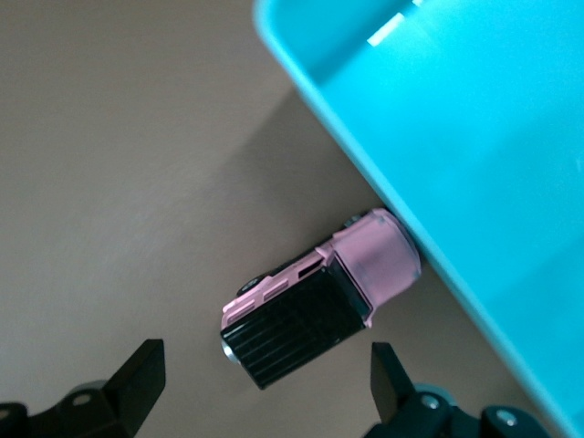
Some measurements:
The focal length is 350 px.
### which one is more distant point (170,365) or point (385,55)
Tell me briefly.
Farther: point (170,365)

### Point (501,159): how much farther than the jeep at (319,306)? Tell me briefly.
Something like 32 millimetres.

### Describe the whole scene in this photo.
A toy vehicle with a pink body and a black roof sits on a plain grey-brown surface, right beside a bright blue plastic container. The container fills the upper right of the view. Two black gripper fingers reach in from the bottom of the photo.

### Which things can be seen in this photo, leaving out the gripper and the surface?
A toy vehicle and a blue container

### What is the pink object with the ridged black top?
It is a toy vehicle that looks like a jeep.

### how much farther is point (8,212) compared to point (280,321)
Tell me briefly.
Something like 52 millimetres.

